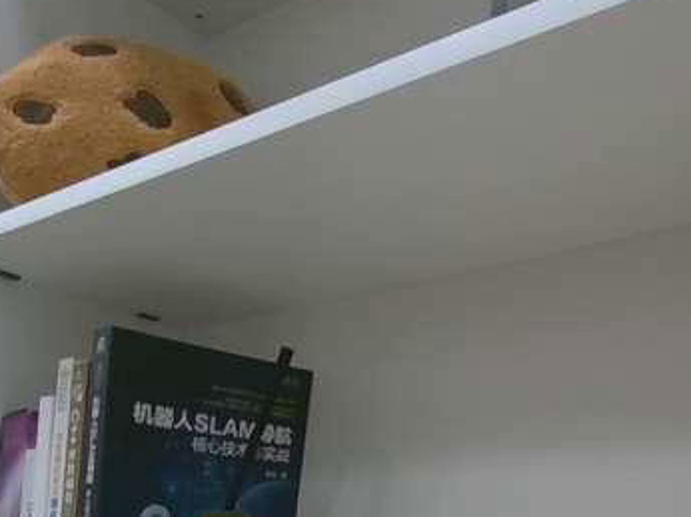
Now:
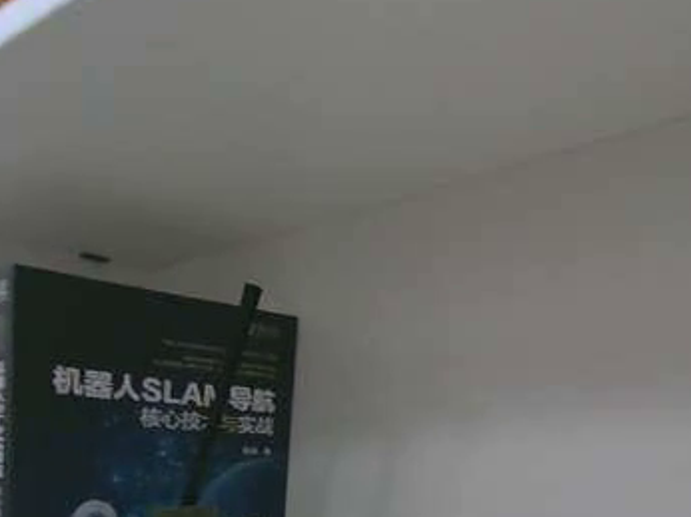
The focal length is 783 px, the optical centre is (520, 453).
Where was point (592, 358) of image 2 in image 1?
[536, 411]
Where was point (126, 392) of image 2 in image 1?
[183, 424]
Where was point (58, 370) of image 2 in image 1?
[137, 405]
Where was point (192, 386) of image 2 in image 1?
[231, 421]
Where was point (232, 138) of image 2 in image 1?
[280, 243]
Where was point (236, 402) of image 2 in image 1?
[264, 436]
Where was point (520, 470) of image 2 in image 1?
[481, 493]
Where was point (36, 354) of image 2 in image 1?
[123, 392]
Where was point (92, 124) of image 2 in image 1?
[181, 230]
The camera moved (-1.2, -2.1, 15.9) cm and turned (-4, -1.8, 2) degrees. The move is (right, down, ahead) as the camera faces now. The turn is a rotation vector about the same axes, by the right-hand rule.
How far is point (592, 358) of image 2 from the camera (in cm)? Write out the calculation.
Match in image 1: (536, 411)
Lens distortion: small
Corrected for the turn = (536, 411) rotated by (4, 1.8, -2) degrees = (558, 355)
Disparity in x = 558 - 592 = -34 px
Pixels from centre = 558 - 520 = 38 px
Depth = (focal length * move right - pixels from centre * move ahead) / disparity = (783 * (-1.2) - 38 * 15.9) / (-34) = (-939.6 - 604.2) / (-34) = -1543.8 / (-34) = 45.4 cm
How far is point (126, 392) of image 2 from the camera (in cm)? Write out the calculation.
Match in image 1: (183, 424)
Lens distortion: small
Corrected for the turn = (183, 424) rotated by (4, 1.8, -2) degrees = (209, 381)
Disparity in x = 209 - 126 = 83 px
Pixels from centre = 209 - 520 = -311 px
Depth = (focal length * move right - pixels from centre * move ahead) / disparity = (783 * (-1.2) - (-311) * 15.9) / 83 = (-939.6 - (-4944.9)) / 83 = 4005.3 / 83 = 48.3 cm
